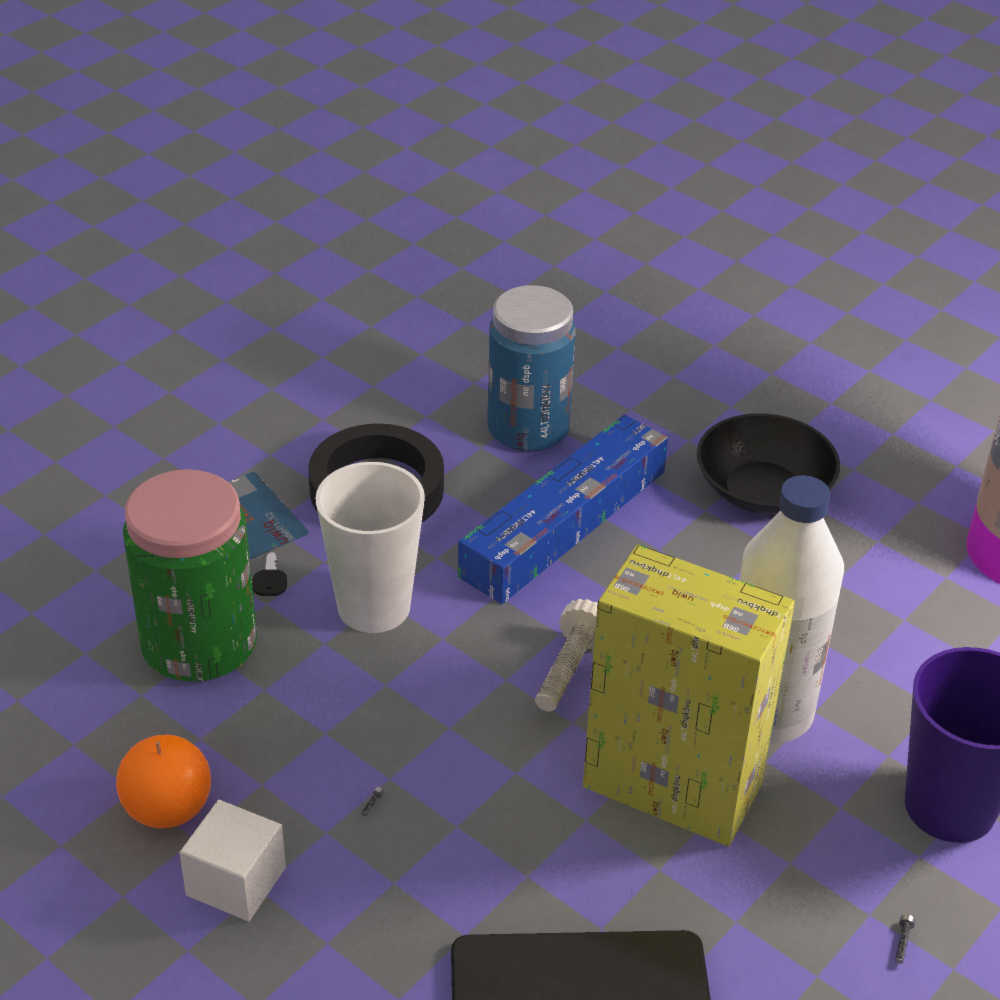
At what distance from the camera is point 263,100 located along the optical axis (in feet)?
6.149

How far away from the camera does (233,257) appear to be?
1662mm

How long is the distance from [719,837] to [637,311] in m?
0.583

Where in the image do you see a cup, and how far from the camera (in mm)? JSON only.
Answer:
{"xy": [949, 763], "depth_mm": 1125}

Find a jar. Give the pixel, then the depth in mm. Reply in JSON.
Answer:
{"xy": [530, 368], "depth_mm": 1404}

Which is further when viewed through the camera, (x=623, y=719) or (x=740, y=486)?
(x=740, y=486)

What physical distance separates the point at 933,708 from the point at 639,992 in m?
0.272

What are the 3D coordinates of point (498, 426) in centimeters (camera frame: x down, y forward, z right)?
(-5.9, 145.6, -0.1)

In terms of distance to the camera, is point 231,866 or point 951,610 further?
point 951,610

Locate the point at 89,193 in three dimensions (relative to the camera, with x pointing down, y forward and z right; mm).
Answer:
(-291, 1737, -390)

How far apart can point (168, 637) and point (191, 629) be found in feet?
0.063

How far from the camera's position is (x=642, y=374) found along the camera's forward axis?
1.545m

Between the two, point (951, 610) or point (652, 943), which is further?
point (951, 610)

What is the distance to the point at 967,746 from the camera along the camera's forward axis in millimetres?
1106

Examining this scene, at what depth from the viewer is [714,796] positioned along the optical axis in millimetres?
1152

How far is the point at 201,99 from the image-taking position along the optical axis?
6.145 ft

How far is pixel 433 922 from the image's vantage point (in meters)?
1.128

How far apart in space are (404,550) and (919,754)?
37.0 cm

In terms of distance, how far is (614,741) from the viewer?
1.166m
